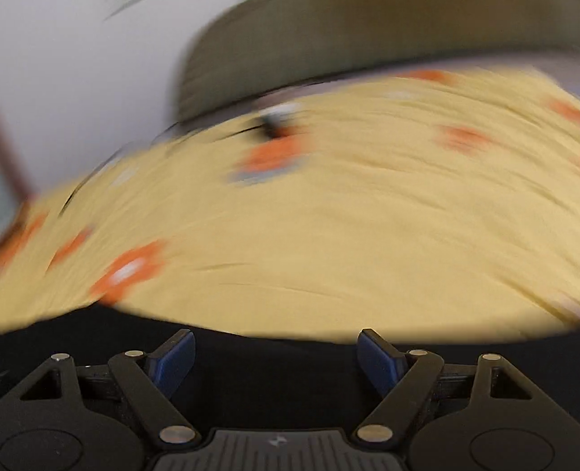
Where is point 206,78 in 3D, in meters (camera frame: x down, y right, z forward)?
(-0.533, -0.276, 1.017)

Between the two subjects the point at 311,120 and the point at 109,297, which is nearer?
the point at 109,297

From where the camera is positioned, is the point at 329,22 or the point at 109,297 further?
the point at 329,22

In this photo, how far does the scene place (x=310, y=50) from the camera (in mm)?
1031

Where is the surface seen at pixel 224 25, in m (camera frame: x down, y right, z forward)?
(-0.697, -0.206, 0.939)

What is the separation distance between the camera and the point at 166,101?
1.073m

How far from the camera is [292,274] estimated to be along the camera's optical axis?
27.8cm

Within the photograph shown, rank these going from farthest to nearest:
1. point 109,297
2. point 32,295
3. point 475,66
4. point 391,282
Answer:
point 475,66 → point 32,295 → point 109,297 → point 391,282

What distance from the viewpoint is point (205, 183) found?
0.476 metres

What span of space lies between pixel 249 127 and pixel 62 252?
42.4 centimetres

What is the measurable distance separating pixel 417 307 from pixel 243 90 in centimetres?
103.9

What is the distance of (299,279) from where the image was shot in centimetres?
27.1

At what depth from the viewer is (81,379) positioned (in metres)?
0.072

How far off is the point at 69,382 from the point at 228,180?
41.8 centimetres

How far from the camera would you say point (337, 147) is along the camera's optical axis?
46.5 cm

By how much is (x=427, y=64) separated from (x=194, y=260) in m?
1.235

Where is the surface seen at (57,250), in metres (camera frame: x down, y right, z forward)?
(0.016, -0.375, 0.450)

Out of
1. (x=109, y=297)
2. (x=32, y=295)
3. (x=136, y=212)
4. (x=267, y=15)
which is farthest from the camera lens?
(x=267, y=15)

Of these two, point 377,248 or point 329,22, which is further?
point 329,22

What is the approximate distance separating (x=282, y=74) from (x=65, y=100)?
31.73 inches

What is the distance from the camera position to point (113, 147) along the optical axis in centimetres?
111.2

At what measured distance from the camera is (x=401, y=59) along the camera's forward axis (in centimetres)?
109.6

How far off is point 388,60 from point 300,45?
1.099ft
